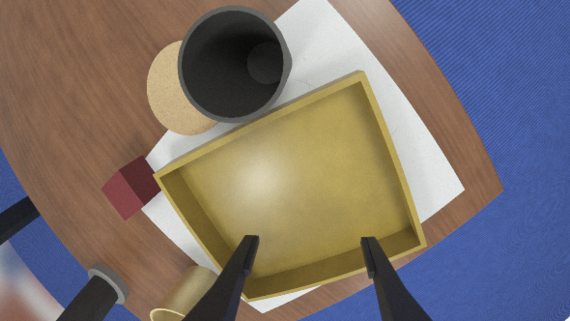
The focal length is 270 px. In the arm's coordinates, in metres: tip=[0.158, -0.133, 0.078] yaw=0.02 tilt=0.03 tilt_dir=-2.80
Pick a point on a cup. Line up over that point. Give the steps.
Cup: pixel (233, 64)
Where the gripper would land: (315, 145)
Offset right in the image ≈ -0.068 m
Offset up in the image ≈ 0.078 m
Image right, in the arm's axes = (cos(yaw), sin(yaw)) = (cos(0.02), sin(0.02)) = (1.000, 0.020)
Image up, in the arm's axes = (-sin(yaw), cos(yaw)) = (-0.020, 1.000)
Move = offset right × image right + offset up × image up = -0.068 × (1.000, 0.020) + 0.078 × (-0.020, 1.000) = (-0.070, 0.077) m
New position = tip + move = (0.158, -0.133) + (-0.070, 0.077) = (0.088, -0.056) m
Length of the move = √((-0.070)² + 0.077²) = 0.104 m
Lined up to begin with (within 0.02 m)? 0.104 ≥ 0.02, so no
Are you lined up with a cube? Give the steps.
Cube: pixel (131, 188)
Where the gripper would land: (315, 145)
Offset right in the image ≈ -0.191 m
Offset up in the image ≈ -0.039 m
Image right, in the arm's axes = (cos(yaw), sin(yaw)) = (cos(0.02), sin(0.02)) = (1.000, 0.020)
Image up, in the arm's axes = (-sin(yaw), cos(yaw)) = (-0.020, 1.000)
Move = offset right × image right + offset up × image up = -0.191 × (1.000, 0.020) + (-0.039) × (-0.020, 1.000) = (-0.190, -0.043) m
New position = tip + move = (0.158, -0.133) + (-0.190, -0.043) = (-0.032, -0.176) m
Length of the move = √((-0.190)² + (-0.043)²) = 0.195 m
Lined up (within 0.02 m)? 0.195 ≥ 0.02, so no
